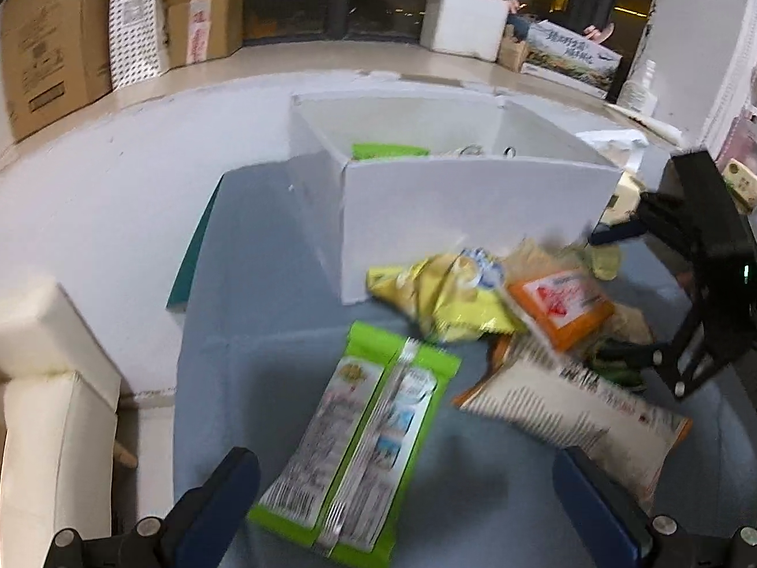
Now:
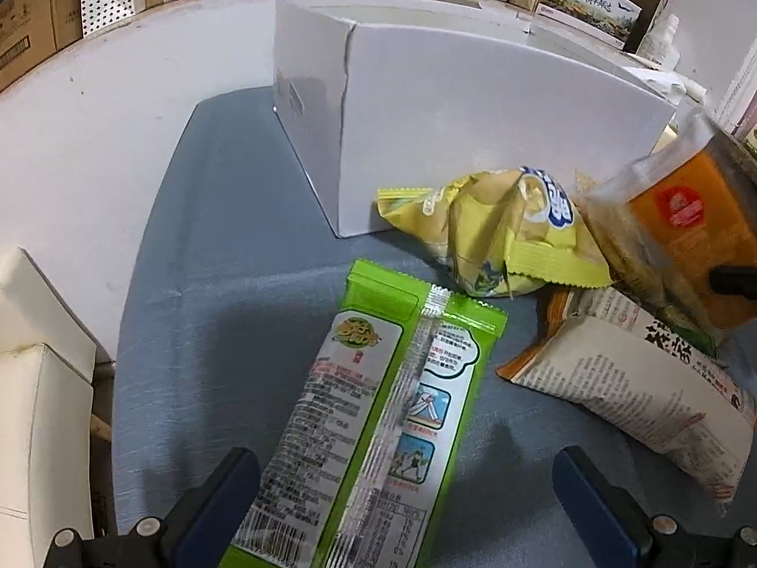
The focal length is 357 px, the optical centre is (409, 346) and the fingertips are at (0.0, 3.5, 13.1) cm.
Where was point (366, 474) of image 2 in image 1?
[354, 462]
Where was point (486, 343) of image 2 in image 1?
[442, 379]
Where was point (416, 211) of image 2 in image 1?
[393, 284]
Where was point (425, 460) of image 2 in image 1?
[394, 454]
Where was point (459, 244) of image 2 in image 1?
[420, 307]
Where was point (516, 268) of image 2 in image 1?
[458, 322]
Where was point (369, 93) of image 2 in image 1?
[359, 208]
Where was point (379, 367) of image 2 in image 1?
[366, 395]
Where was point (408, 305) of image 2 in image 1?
[388, 354]
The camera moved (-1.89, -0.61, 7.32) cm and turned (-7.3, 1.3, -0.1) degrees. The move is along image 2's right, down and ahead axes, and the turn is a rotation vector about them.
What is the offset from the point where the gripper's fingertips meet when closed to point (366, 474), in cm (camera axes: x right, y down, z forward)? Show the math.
Match in image 1: (354, 462)
Lens distortion: small
With the camera's turn undone = (354, 462) rotated by (7.3, -1.3, 0.1) degrees = (347, 414)
Parallax in y = 414 - 474 = -60 px
Pixels from centre = 414 - 346 = 68 px
Depth = (focal length · move down - pixels from centre · move ahead) / parallax = (357 · (-0.61) - 68 · 7.32) / (-60) = (-217.77 - 497.76) / (-60) = -715.53 / (-60) = 11.9 cm
Right of the camera ≈ -1.5 cm
Down from the camera ≈ 4.5 cm
From the fingertips = (right, down, depth) - fingertips = (-1.5, 4.5, 11.9) - (0.0, 3.5, 13.1) = (-1.5, 1.0, -1.2) cm
Between the fingers? yes
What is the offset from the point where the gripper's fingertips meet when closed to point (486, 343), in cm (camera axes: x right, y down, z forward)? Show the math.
Match in image 1: (442, 379)
Lens distortion: small
With the camera's turn undone = (442, 379) rotated by (7.3, -1.3, 0.1) degrees = (434, 333)
Parallax in x = 434 - 486 = -52 px
Pixels from centre = 434 - 409 = 25 px
Depth = (focal length · move right - pixels from centre · move ahead) / parallax = (357 · (-1.89) - 25 · 7.32) / (-52) = (-674.73 - 183) / (-52) = -857.73 / (-52) = 16.5 cm
Right of the camera = (x - centre x) · depth / focal length = (486 - 409) · 16.5 / 357 = 3.6 cm
Down from the camera = (y - centre y) · depth / focal length = (343 - 346) · 16.5 / 357 = -0.1 cm
From the fingertips = (right, down, depth) - fingertips = (3.6, -0.1, 16.5) - (0.0, 3.5, 13.1) = (3.6, -3.6, 3.4) cm
Between the fingers? no
